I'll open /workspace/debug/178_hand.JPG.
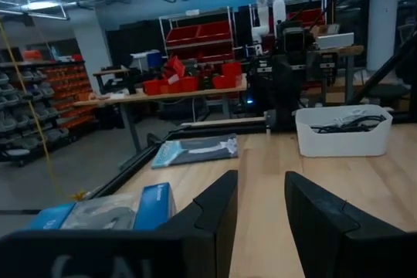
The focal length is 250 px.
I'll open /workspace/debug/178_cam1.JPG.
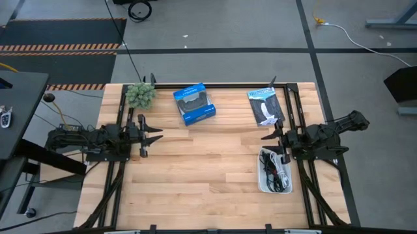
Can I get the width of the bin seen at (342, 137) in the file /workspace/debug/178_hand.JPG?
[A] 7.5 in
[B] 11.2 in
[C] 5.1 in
A
